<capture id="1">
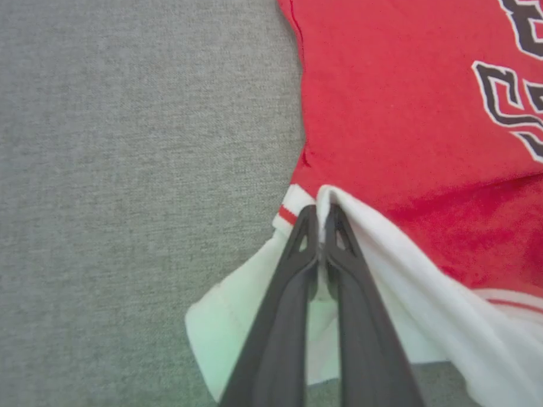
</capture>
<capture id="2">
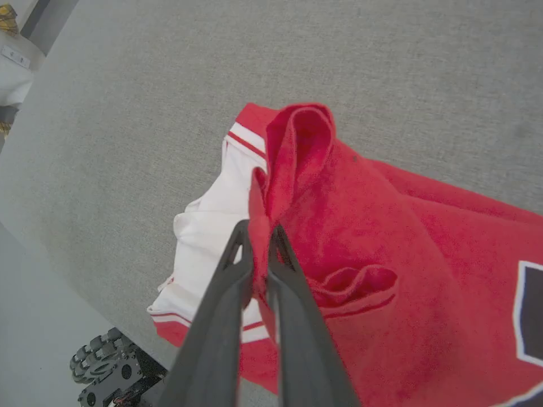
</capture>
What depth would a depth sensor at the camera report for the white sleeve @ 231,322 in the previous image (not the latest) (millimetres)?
Maybe 103 millimeters.
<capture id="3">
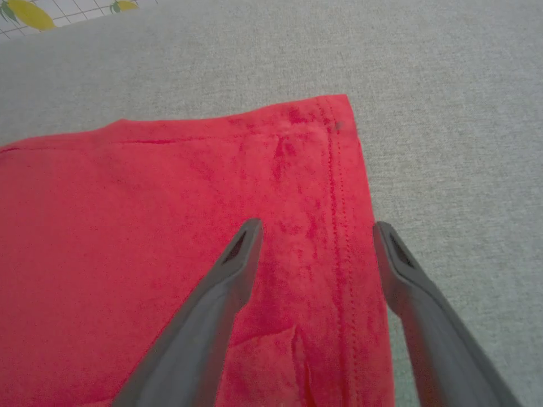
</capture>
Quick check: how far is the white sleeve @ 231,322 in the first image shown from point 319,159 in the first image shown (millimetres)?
About 71 millimeters.
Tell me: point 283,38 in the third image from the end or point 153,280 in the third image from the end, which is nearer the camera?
Looks like point 153,280 in the third image from the end.
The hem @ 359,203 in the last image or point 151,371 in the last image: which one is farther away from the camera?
Looks like the hem @ 359,203 in the last image.
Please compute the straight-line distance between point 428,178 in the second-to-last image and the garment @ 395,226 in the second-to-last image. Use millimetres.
Looks like 51 millimeters.
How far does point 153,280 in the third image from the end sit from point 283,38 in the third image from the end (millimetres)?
About 123 millimeters, straight-line.
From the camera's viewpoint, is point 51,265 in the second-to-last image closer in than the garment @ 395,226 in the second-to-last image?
No.
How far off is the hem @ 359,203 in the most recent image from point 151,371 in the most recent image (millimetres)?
I'd say 94 millimeters.
